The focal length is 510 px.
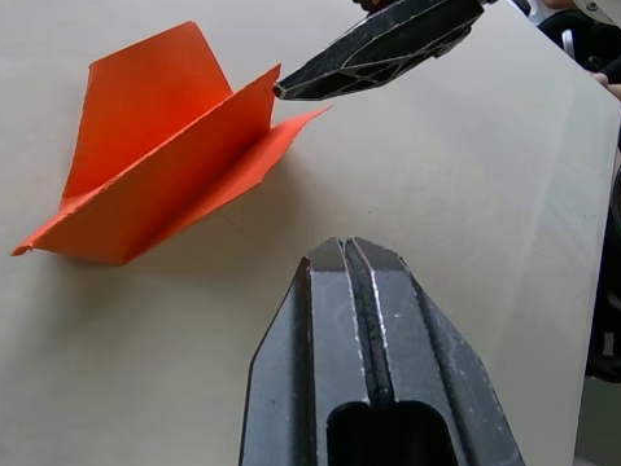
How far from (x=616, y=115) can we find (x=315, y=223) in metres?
0.49

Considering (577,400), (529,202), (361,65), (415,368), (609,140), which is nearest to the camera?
(415,368)

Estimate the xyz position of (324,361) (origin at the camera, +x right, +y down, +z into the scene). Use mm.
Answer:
(2, 16, 64)

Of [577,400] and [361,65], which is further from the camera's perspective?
[577,400]

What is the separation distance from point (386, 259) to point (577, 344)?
10.14 inches

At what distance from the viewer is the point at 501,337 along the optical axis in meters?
0.27

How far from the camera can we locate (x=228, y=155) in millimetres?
208

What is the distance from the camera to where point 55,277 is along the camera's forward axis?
0.17 meters

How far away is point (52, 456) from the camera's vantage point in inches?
5.73

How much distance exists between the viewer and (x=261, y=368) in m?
0.07

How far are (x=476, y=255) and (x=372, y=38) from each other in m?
0.18

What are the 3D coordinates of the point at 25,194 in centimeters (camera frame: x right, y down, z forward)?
(-10.4, -1.4, 18.4)

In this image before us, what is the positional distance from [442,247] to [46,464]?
0.21 m

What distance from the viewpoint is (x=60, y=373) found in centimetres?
15.8

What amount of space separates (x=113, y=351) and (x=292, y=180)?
123mm

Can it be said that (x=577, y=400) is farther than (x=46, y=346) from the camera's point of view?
Yes

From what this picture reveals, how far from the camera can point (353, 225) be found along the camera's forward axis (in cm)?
26.0

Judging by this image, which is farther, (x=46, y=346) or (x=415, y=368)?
(x=46, y=346)

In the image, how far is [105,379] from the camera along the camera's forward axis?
163 mm

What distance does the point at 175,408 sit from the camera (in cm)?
16.8

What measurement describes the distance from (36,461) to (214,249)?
94 mm

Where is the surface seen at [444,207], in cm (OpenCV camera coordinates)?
(8.0, -1.5, 30.9)

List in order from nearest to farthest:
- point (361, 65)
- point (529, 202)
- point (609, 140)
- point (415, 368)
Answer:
point (415, 368) → point (361, 65) → point (529, 202) → point (609, 140)
